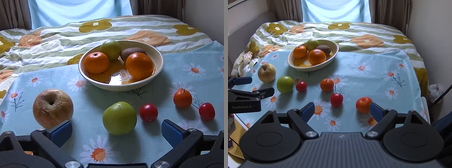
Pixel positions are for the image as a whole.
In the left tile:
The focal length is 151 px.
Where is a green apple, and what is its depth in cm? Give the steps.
Location: (119, 118)
Opposite edges: (103, 124), (136, 112)
Size in the image = √((136 - 103)² + (124 - 112)²) = 35 px
True size ≈ 5.2 cm
Distance from the camera = focal length · true size / size in the image = 151 · 5.2 / 35 = 22.4 cm
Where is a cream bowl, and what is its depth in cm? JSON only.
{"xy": [157, 56], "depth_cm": 36.1}
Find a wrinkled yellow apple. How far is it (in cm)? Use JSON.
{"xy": [53, 108], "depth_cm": 22.3}
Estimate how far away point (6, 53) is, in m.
0.931
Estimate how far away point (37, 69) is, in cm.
77.9
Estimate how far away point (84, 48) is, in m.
0.886
